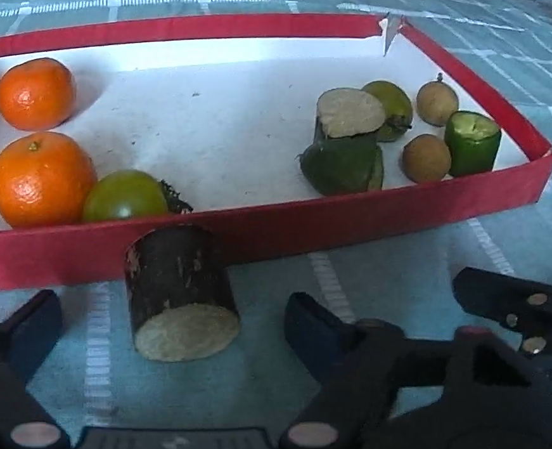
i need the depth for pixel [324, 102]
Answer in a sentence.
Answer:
The distance from the camera to pixel [324, 102] is 0.228 m.
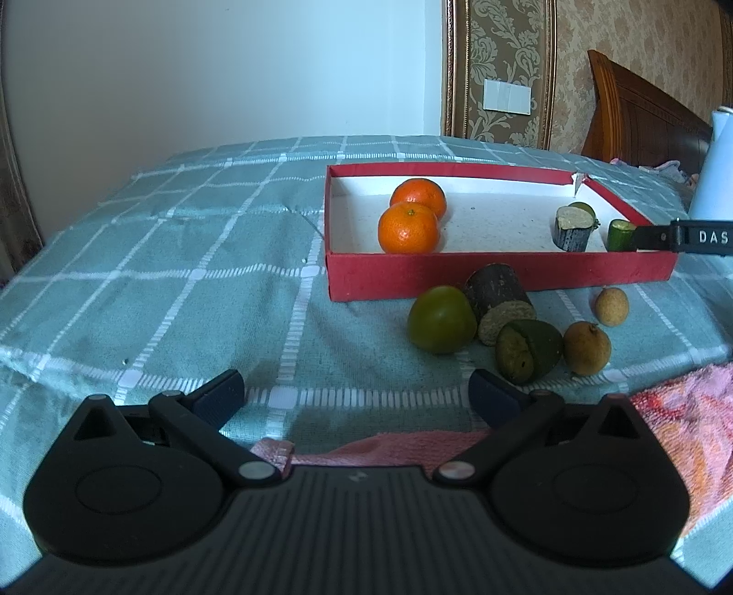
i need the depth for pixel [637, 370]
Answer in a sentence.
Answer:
The distance from the camera to pixel [637, 370] is 0.146 m.
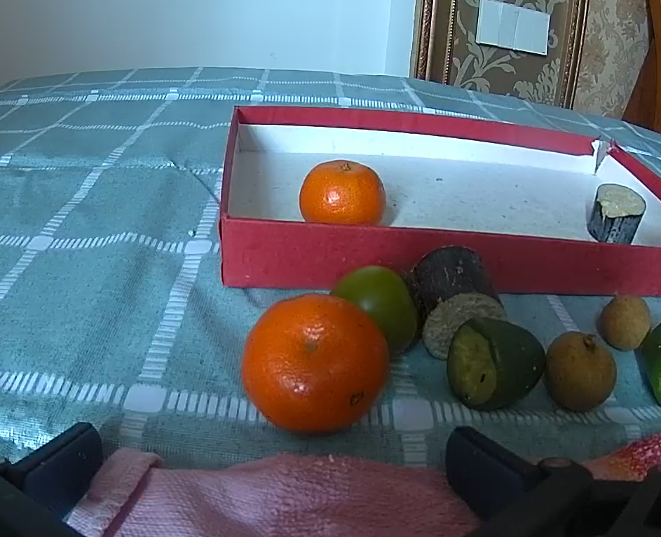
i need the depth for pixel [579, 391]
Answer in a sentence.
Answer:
The distance from the camera to pixel [579, 391] is 0.169 m.
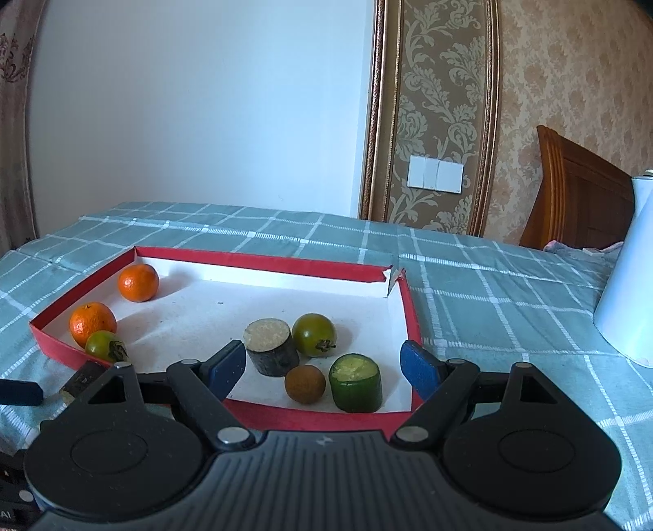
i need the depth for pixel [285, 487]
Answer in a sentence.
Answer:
The distance from the camera to pixel [285, 487] is 0.042 m.
